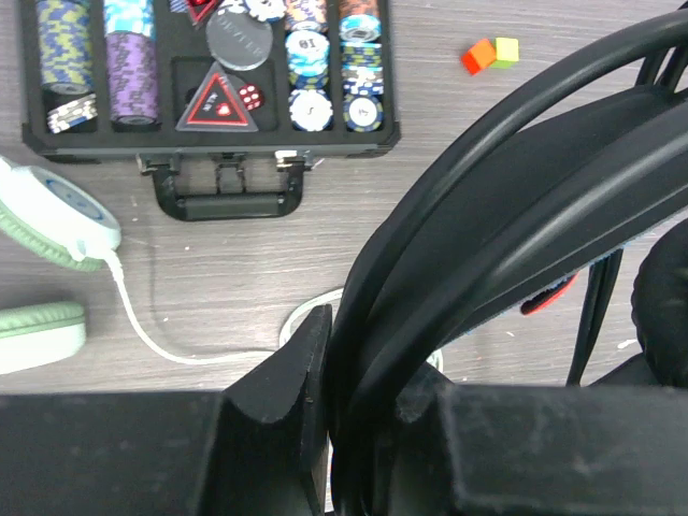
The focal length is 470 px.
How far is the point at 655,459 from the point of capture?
0.105 ft

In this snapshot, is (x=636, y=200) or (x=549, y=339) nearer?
(x=636, y=200)

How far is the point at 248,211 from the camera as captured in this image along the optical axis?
461 millimetres

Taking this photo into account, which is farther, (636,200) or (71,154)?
(71,154)

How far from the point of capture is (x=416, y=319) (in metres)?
0.08

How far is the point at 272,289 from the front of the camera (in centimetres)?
48.5

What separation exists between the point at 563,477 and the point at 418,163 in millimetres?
508

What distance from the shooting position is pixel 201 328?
1.543ft

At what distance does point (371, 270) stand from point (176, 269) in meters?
0.41

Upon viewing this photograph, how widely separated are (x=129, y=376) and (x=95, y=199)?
0.574 feet

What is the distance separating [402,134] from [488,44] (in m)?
0.14

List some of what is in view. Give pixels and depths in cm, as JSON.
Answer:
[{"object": "black over-ear headphones", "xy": [567, 183], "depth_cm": 7.0}]

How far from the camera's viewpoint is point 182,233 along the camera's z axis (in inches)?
18.38

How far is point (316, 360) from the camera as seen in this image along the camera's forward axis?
93mm

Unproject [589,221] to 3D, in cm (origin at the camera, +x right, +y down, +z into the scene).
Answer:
(4.2, -0.6, 7.8)

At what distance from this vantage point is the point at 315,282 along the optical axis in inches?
19.48

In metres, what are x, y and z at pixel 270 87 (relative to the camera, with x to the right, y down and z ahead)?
(-0.069, -0.161, 0.442)
